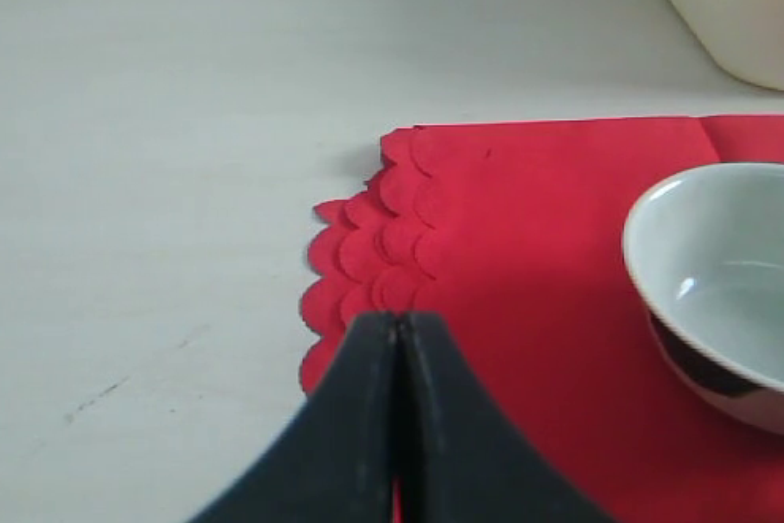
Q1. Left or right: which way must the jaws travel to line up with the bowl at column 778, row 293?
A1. Right

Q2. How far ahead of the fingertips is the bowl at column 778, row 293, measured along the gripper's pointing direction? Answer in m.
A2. 0.185 m

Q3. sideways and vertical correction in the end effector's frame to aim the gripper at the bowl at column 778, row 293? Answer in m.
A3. 0.157 m to the right; 0.094 m down

